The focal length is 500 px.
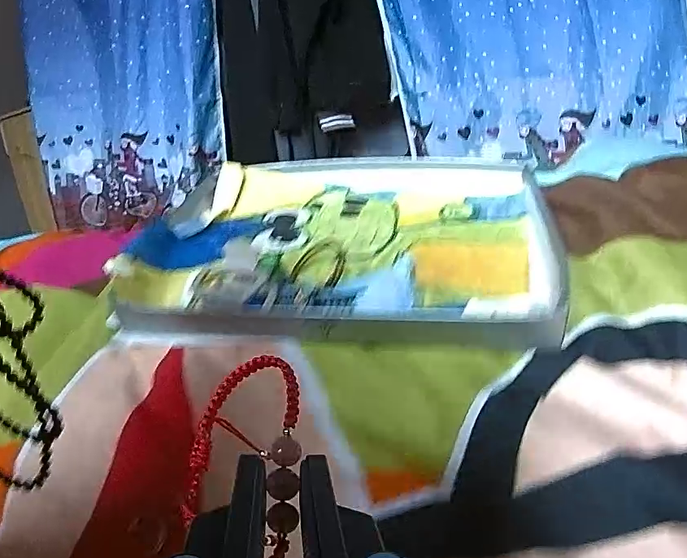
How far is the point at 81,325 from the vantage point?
0.419 meters

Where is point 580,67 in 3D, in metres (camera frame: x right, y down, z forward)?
(0.478, -0.430, 0.853)

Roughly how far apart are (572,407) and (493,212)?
0.241 meters

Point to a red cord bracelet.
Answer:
(244, 394)

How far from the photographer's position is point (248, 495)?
9.4 centimetres

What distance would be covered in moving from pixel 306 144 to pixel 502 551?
1.074 m

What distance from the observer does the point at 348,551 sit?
0.082 metres

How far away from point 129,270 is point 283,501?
340mm

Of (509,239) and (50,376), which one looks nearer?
(50,376)

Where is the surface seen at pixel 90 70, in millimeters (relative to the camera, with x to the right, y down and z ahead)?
(-647, -583, 1131)

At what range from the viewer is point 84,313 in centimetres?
44.8

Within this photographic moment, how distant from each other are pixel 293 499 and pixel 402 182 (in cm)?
45.0

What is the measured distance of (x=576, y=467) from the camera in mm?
253

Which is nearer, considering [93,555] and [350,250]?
[93,555]

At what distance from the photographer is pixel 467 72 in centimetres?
94.9

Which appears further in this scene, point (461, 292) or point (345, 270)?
point (345, 270)

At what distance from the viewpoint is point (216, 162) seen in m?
1.169

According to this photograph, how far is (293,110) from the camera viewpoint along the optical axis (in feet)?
3.598
